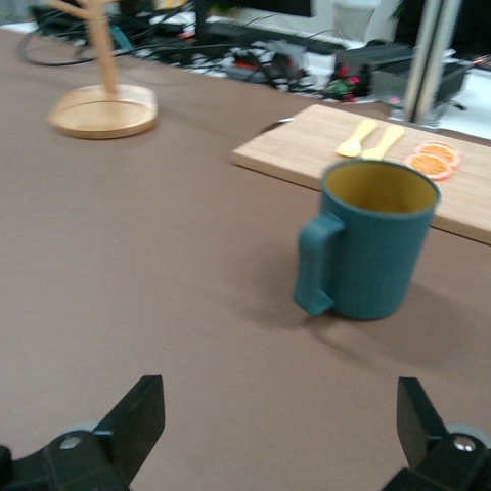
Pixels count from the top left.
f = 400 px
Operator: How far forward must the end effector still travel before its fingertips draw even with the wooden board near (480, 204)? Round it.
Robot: 0.28m
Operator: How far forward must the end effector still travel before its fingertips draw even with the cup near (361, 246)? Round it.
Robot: 0.10m
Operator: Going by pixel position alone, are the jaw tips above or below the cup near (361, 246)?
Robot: below
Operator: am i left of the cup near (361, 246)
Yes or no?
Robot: yes
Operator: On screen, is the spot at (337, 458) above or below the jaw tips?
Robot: below
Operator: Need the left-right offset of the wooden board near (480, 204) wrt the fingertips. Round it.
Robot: right by 0.20m
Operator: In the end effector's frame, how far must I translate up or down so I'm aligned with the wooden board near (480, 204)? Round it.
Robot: up by 0.09m
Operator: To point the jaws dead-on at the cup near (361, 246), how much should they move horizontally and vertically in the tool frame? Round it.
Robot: right by 0.05m, up by 0.06m
